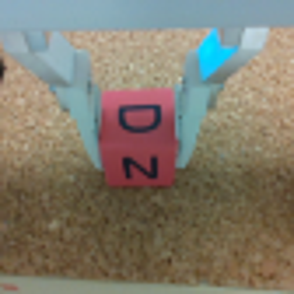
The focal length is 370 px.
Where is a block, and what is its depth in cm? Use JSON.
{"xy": [138, 141], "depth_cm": 16.4}
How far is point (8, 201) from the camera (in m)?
0.186
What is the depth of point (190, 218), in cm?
17.7
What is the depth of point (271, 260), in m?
0.165
